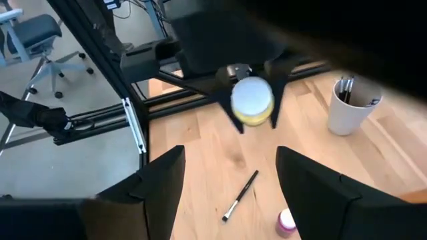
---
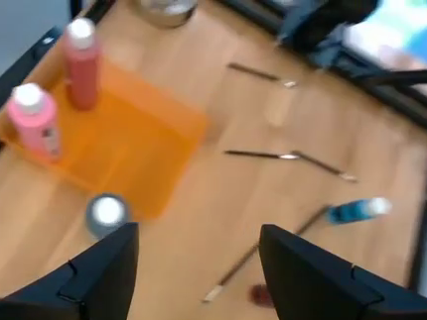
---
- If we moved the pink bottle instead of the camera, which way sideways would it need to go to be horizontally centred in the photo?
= right
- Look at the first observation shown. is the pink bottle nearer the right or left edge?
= right
